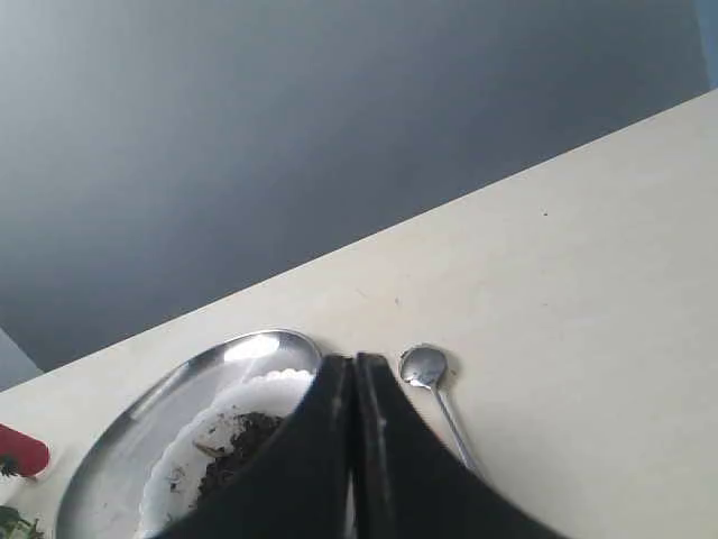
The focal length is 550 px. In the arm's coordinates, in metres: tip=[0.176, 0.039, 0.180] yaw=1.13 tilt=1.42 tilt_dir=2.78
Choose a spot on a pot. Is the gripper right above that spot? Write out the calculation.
Pot: pixel (224, 442)
Spot straight below the gripper: below the picture
Offset right in the picture: about -0.173 m
Offset up in the picture: about 0.172 m
Picture right, in the arm's axes = (cos(yaw), sin(yaw)) = (cos(1.13), sin(1.13)) = (0.427, 0.904)
Picture up, in the arm's axes = (-sin(yaw), cos(yaw)) = (-0.904, 0.427)
Move = offset right * picture right + offset up * picture up = -0.173 * (0.427, 0.904) + 0.172 * (-0.904, 0.427) = (-0.229, -0.083) m
Target = tip + move = (0.176, 0.039) + (-0.229, -0.083) = (-0.053, -0.044) m
Length of the move = sqrt((-0.229)^2 + (-0.083)^2) = 0.244 m
Lined up (within 0.02 m)? 0.244 >= 0.02, so no
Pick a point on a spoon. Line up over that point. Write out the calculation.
Spoon: pixel (432, 382)
Spot straight below the gripper: below the picture
Offset right in the picture: about -0.040 m
Offset up in the picture: about 0.225 m
Picture right, in the arm's axes = (cos(yaw), sin(yaw)) = (cos(1.13), sin(1.13)) = (0.427, 0.904)
Picture up, in the arm's axes = (-sin(yaw), cos(yaw)) = (-0.904, 0.427)
Move = offset right * picture right + offset up * picture up = -0.040 * (0.427, 0.904) + 0.225 * (-0.904, 0.427) = (-0.220, 0.060) m
Target = tip + move = (0.176, 0.039) + (-0.220, 0.060) = (-0.044, 0.099) m
Length of the move = sqrt((-0.220)^2 + 0.060^2) = 0.228 m
Lined up to begin with (within 0.02 m)? 0.228 >= 0.02, so no
